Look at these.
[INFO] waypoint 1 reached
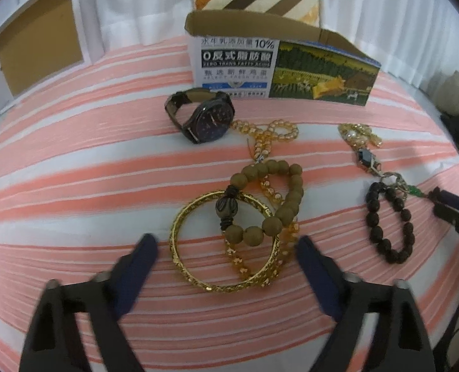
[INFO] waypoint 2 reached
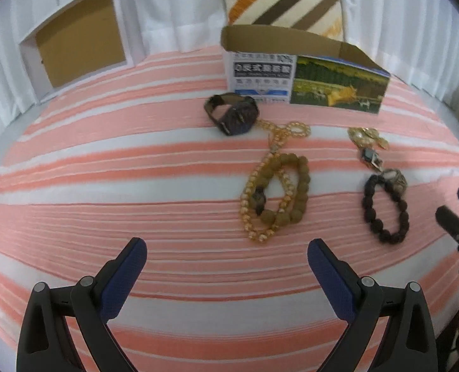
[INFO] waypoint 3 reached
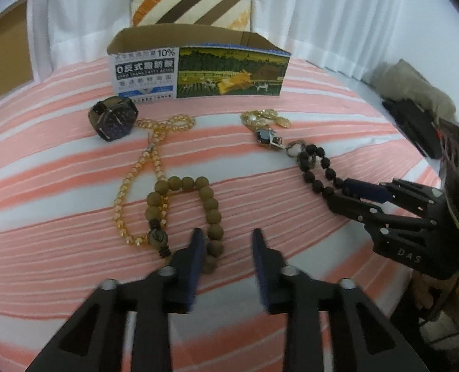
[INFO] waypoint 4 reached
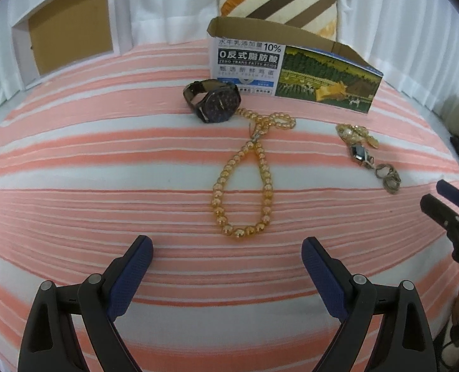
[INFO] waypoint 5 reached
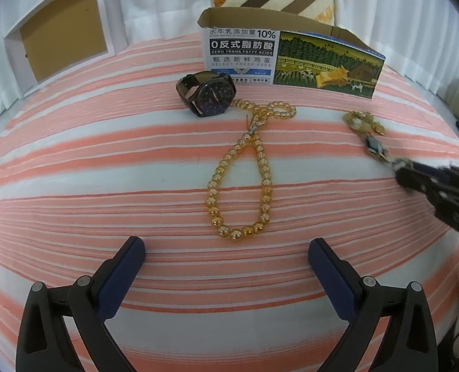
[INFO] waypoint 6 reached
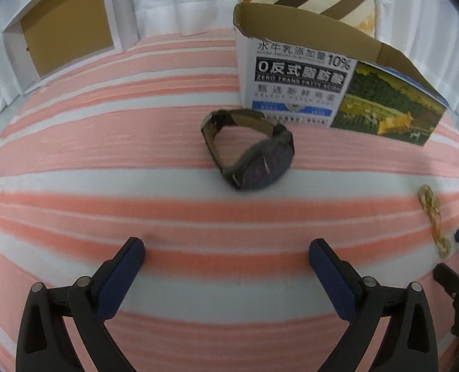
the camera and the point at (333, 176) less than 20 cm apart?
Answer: yes
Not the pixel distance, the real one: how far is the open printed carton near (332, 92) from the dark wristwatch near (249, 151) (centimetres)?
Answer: 10 cm
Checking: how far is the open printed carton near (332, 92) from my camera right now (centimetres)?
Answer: 13 cm
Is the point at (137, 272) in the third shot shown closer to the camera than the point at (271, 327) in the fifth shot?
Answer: no
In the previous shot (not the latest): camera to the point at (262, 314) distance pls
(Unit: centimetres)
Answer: 9 cm
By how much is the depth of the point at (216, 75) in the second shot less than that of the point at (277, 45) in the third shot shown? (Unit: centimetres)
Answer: 23 cm
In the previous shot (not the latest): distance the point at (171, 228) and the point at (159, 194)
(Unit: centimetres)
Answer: 3 cm
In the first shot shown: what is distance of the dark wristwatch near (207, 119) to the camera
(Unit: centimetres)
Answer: 15 cm
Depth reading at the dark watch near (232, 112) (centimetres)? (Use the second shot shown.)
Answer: 19 cm
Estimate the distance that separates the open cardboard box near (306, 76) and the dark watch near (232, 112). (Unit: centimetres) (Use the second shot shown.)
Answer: 13 cm
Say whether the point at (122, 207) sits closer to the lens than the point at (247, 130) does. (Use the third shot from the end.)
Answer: yes
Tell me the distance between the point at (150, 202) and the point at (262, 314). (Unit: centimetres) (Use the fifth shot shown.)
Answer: 10 cm
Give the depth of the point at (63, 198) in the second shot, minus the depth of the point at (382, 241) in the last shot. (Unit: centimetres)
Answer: 6 cm
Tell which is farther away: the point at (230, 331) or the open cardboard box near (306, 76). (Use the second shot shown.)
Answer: the open cardboard box near (306, 76)
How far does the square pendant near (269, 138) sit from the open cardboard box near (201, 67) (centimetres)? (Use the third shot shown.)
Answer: 13 cm
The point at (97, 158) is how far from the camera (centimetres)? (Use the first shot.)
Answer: 15 cm
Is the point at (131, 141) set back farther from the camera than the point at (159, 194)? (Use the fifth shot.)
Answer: yes
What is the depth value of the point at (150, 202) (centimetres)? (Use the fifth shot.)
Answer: 13 cm
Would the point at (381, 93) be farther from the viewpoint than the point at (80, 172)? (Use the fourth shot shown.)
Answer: yes
